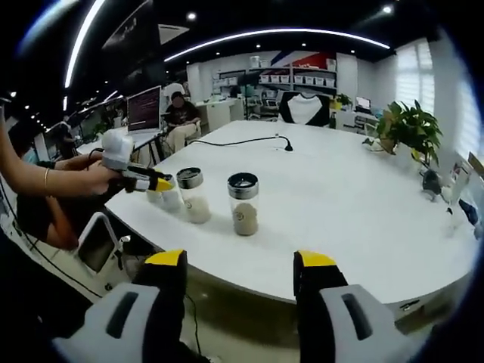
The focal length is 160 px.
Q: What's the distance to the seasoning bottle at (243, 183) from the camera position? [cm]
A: 26.6
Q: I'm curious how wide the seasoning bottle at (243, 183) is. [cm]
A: 4.7
